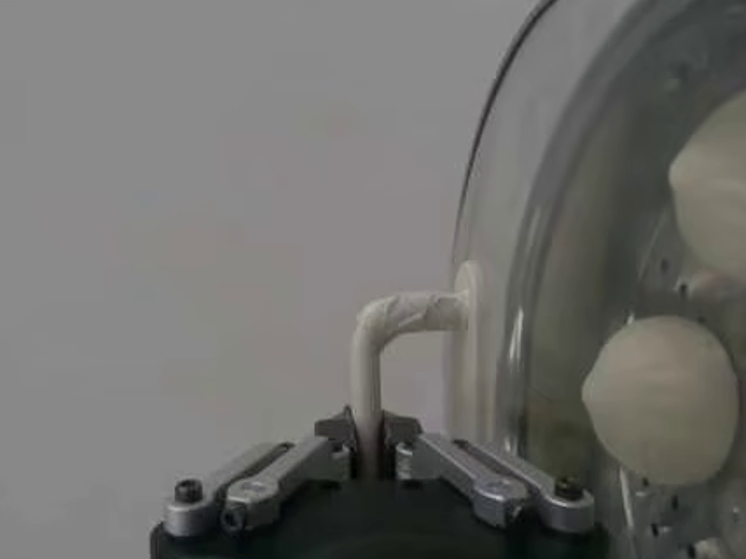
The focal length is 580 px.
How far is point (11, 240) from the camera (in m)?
0.51
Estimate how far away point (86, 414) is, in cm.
50.1
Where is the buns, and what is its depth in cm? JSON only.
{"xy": [661, 399], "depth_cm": 23.9}
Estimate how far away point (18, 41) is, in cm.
52.6
